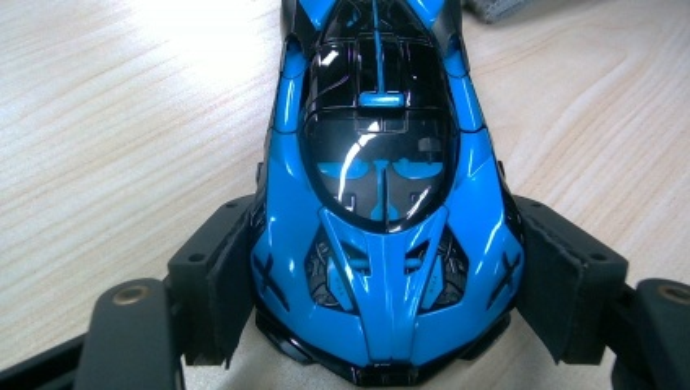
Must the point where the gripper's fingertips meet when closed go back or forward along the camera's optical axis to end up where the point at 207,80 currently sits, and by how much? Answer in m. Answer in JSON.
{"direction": "forward", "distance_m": 0.033}

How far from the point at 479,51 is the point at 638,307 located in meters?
0.13

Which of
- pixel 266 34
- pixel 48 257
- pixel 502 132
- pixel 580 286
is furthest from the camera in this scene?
pixel 266 34

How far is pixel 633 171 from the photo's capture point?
0.406 feet

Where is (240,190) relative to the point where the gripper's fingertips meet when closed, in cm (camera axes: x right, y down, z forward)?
(-4.5, -0.9, 0.6)

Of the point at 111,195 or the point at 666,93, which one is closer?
the point at 111,195

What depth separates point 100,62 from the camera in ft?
0.50

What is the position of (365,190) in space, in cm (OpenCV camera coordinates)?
(0.5, -0.1, 8.1)

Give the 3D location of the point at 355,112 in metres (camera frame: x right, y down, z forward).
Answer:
(0.002, -0.020, 0.085)

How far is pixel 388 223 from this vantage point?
7.8 centimetres

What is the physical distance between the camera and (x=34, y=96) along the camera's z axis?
0.14m

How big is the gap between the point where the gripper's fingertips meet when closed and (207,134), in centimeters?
7.1

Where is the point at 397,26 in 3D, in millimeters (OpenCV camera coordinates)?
(14, -46, 96)

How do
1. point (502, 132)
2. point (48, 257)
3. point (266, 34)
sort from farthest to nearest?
point (266, 34) → point (502, 132) → point (48, 257)

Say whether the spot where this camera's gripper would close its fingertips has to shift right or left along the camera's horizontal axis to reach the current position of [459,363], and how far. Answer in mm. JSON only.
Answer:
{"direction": "right", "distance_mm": 20}

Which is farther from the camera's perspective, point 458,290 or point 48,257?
point 48,257

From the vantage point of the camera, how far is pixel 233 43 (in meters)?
0.16

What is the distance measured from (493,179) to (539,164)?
5.5cm

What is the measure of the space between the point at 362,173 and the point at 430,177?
0.02m

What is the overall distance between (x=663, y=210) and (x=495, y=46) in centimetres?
9.2

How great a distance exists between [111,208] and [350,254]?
0.09 meters

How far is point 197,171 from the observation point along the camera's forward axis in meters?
0.12

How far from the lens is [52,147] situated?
5.05 inches

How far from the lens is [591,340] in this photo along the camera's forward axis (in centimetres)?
6.5

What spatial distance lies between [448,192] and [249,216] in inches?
1.83

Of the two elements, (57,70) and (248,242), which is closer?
(248,242)

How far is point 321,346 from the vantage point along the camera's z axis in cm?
7.2
